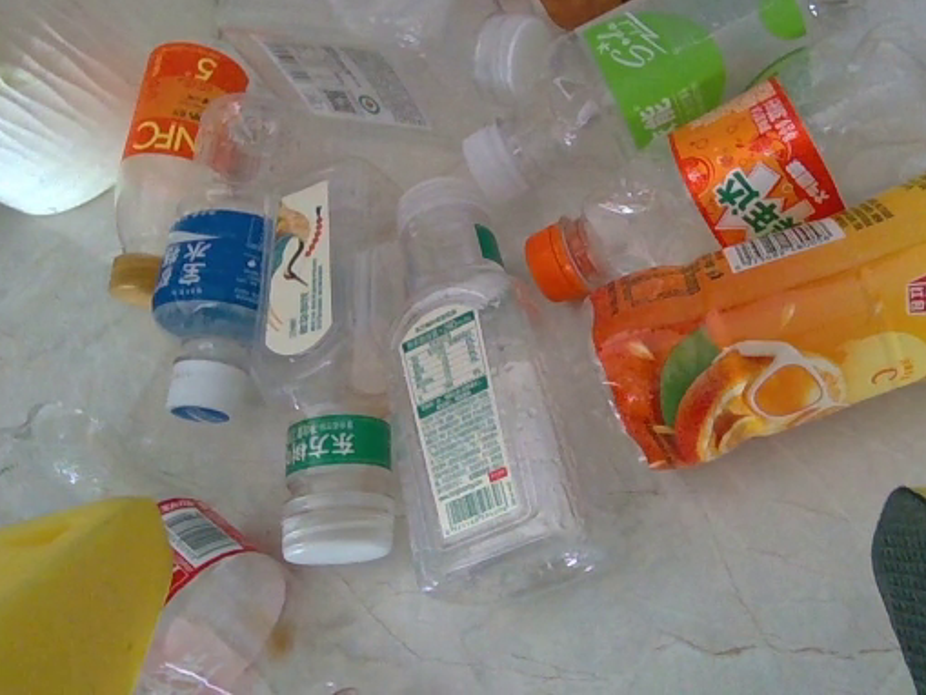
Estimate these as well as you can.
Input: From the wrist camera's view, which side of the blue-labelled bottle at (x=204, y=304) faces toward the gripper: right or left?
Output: Right
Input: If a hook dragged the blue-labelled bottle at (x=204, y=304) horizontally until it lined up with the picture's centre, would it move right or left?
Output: Right
